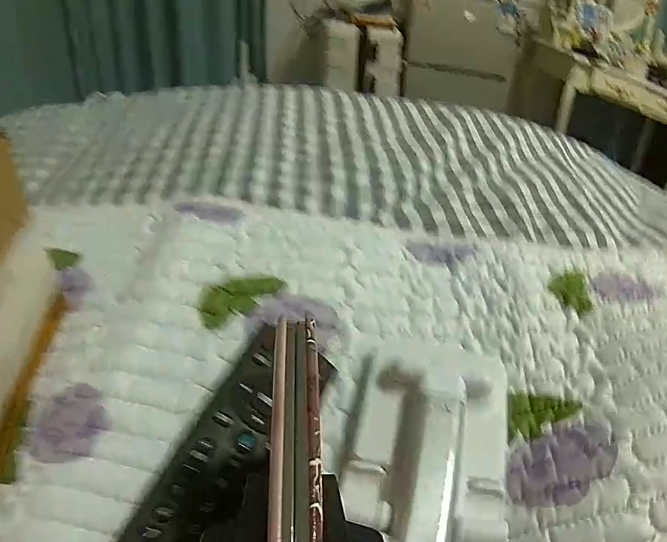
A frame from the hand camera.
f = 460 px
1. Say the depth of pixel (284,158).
35.4 cm or so.
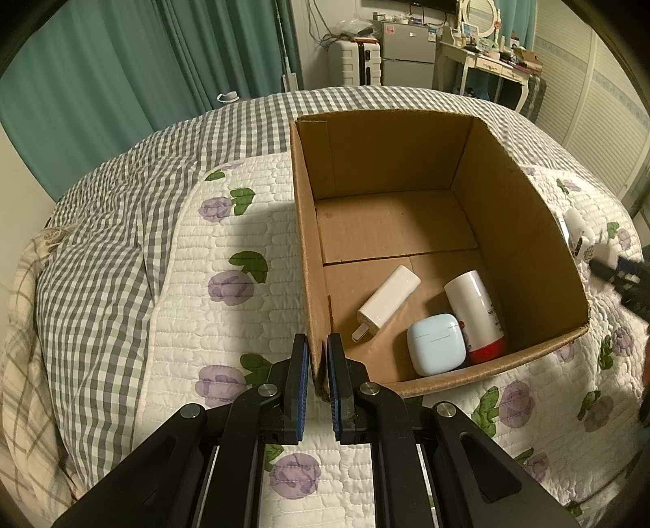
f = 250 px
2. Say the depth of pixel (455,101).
39.0 cm or so.
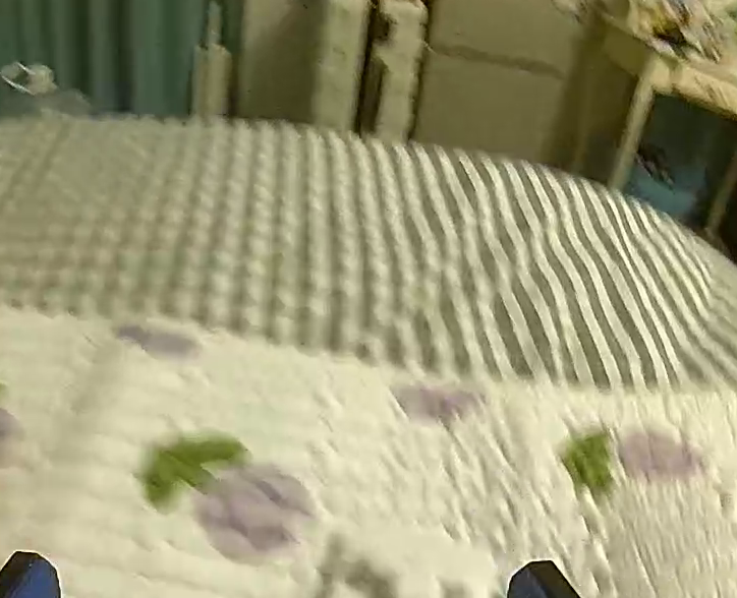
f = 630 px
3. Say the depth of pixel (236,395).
28.8 cm or so.
